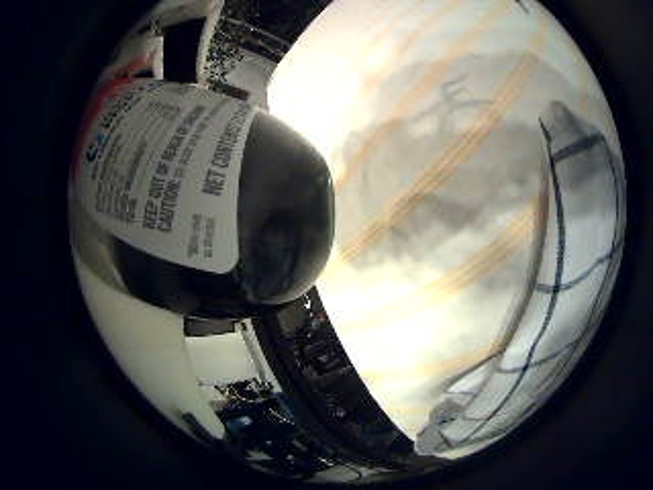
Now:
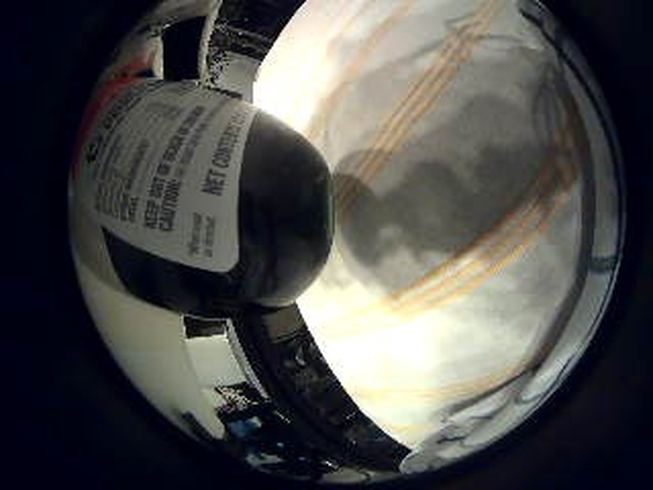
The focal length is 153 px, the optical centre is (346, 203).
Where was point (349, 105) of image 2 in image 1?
[392, 156]
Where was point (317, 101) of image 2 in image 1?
[358, 139]
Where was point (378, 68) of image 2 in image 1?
[417, 132]
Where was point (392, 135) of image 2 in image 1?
[424, 191]
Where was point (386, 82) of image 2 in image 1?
[423, 148]
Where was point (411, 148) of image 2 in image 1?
[435, 202]
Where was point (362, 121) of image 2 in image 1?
[402, 173]
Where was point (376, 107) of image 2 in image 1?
[414, 166]
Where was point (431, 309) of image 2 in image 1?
[439, 298]
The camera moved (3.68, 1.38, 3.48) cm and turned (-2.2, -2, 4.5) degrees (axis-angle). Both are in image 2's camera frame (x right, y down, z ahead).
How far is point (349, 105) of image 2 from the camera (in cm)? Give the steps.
Same point in image 1: (392, 156)
Lens distortion: too large to triangulate
Estimated depth ≈ 8.5 cm
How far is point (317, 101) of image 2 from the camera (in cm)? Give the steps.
Same point in image 1: (358, 139)
Lens distortion: too large to triangulate
Estimated depth ≈ 11.2 cm
